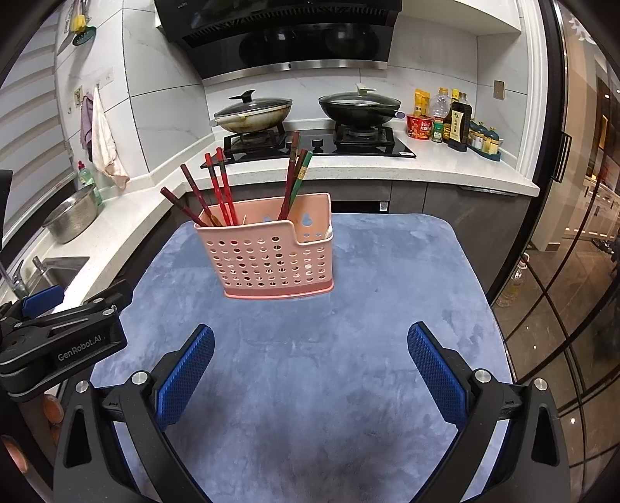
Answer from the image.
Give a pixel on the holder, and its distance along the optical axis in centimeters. (271, 259), 33 cm
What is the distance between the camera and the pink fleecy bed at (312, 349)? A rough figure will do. Pink fleecy bed not found
